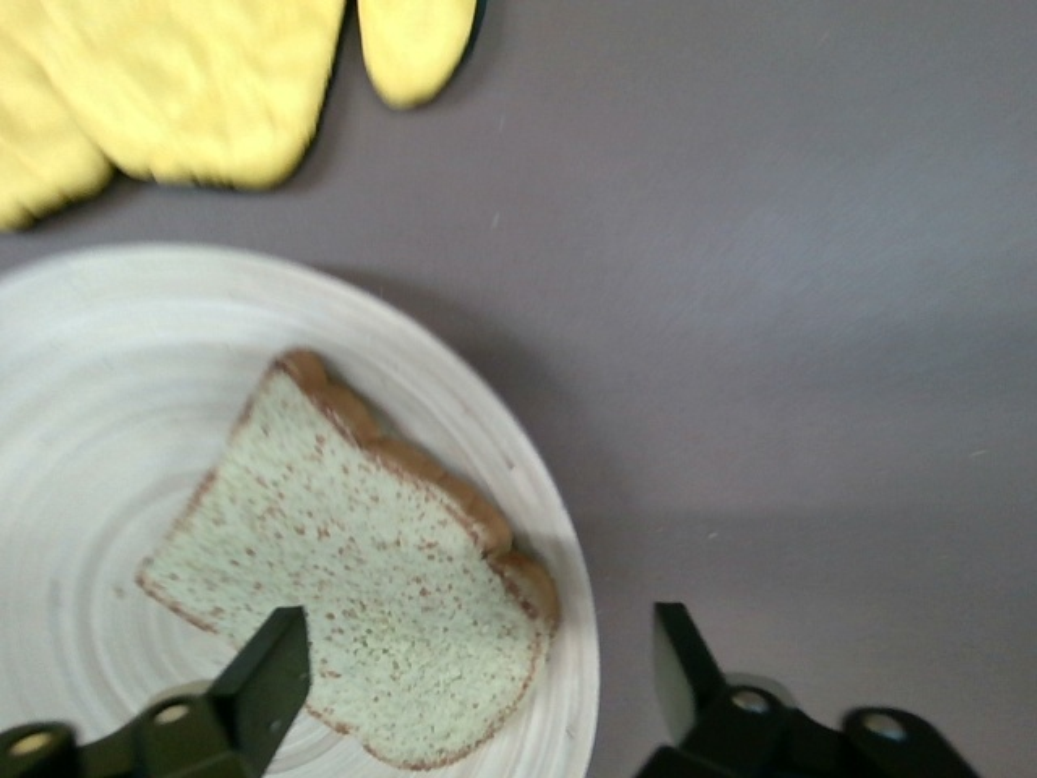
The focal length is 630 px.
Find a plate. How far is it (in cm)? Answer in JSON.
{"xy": [115, 406], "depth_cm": 24.1}
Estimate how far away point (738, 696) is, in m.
0.107
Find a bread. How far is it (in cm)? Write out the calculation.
Position in the image: (357, 559)
Edges: (211, 480), (517, 704)
Apparent size = sqrt((517 - 211)^2 + (704 - 480)^2) = 379 px
Physical size ≈ 14.0 cm
Distance from the camera = focal length * physical size / apparent size = 630 * 14.0 / 379 = 23.3 cm
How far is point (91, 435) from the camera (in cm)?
24.4
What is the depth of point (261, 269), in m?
0.215
